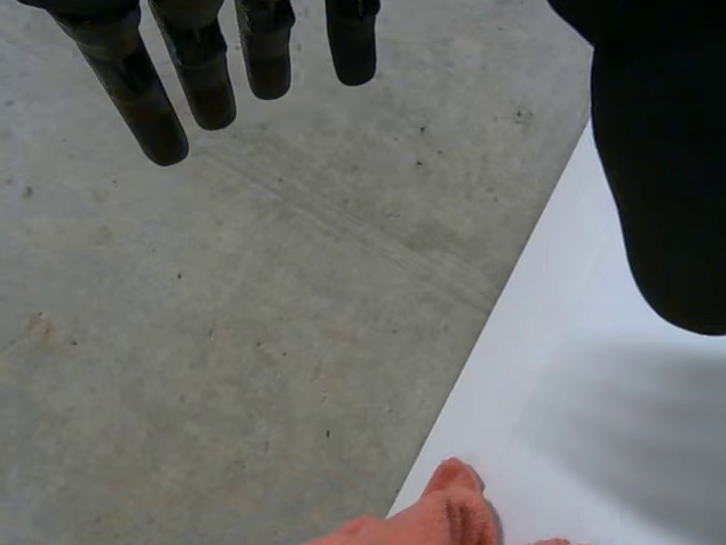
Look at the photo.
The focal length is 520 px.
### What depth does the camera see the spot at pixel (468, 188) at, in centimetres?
58.8 centimetres.

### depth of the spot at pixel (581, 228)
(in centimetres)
46.8 centimetres.

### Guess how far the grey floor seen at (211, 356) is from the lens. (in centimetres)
54.1 centimetres.

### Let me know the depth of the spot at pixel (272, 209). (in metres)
0.557 metres.

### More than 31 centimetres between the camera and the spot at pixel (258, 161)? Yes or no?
Yes.

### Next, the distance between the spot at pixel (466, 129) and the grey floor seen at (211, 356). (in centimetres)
37.7 centimetres.

